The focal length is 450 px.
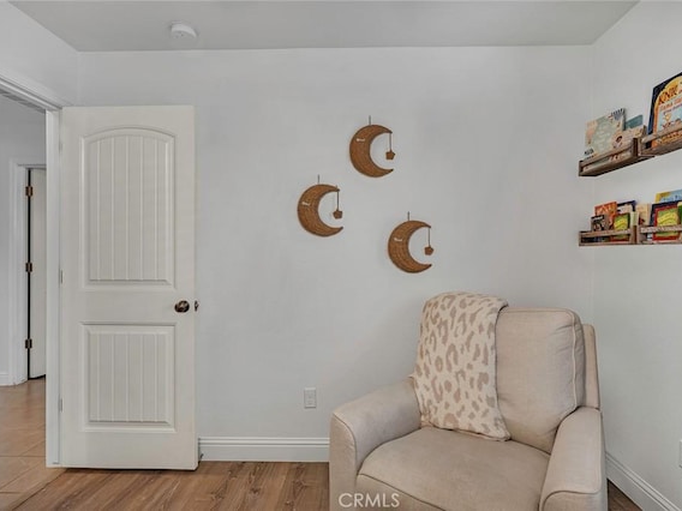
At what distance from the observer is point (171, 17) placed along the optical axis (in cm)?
229

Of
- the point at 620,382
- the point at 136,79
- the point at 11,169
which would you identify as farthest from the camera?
the point at 11,169

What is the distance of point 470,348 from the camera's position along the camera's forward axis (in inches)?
76.6

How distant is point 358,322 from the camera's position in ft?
8.60

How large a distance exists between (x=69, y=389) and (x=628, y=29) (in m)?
3.53

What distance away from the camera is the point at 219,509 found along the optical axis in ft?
7.01

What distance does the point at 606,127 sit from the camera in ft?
7.54

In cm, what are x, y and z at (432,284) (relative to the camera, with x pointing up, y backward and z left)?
(-17, -259, -54)

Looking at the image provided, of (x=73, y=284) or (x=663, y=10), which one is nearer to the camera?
(x=663, y=10)

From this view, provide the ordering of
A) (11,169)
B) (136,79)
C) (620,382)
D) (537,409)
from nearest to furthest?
(537,409)
(620,382)
(136,79)
(11,169)

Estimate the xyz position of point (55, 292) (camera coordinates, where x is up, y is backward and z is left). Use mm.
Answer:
(-210, -2621, 1635)

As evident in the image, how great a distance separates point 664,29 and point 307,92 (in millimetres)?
1758

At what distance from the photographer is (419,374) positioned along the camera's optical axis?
6.89 feet

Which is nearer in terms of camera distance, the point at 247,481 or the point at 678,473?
the point at 678,473

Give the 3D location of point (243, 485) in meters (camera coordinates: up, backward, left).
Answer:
(-1.20, -2.36, 0.51)

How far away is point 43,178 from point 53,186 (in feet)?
7.45

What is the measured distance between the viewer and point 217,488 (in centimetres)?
232

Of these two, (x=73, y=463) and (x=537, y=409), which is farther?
(x=73, y=463)

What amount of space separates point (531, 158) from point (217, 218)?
1856mm

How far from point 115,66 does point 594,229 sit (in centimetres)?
292

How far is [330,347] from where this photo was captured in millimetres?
2626

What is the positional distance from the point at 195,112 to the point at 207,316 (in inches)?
45.8

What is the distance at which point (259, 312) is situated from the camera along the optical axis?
2.64 meters
